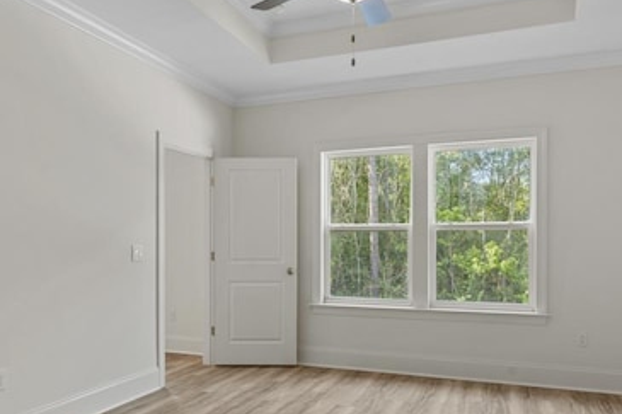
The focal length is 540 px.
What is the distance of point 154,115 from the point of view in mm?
4518

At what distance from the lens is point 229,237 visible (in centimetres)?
534

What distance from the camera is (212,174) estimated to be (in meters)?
5.39

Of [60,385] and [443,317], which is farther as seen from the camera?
[443,317]

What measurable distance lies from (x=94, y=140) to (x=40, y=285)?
3.62ft

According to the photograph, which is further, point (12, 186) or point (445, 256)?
point (445, 256)

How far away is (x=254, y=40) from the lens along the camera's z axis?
4.47 m

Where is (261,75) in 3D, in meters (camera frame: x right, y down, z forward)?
(-0.46, -1.19, 5.05)

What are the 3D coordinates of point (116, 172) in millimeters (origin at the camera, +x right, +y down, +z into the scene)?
(-1461, -247, 4066)

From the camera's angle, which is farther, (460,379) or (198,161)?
(198,161)

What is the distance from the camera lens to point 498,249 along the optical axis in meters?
4.88

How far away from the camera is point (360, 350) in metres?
5.14

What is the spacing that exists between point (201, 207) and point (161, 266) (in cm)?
162

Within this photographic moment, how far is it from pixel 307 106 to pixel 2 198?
3142mm

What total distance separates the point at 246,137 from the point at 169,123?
3.94 ft

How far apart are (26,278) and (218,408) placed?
5.31 ft

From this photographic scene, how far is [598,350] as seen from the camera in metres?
4.42

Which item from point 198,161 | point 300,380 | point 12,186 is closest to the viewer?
point 12,186

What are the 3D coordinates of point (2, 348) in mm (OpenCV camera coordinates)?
(-1794, 825, 3058)

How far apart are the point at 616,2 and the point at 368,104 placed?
222 cm

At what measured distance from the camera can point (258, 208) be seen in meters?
5.38

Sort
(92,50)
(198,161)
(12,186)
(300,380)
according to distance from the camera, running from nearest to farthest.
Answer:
1. (12,186)
2. (92,50)
3. (300,380)
4. (198,161)

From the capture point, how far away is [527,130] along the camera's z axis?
4.78 meters
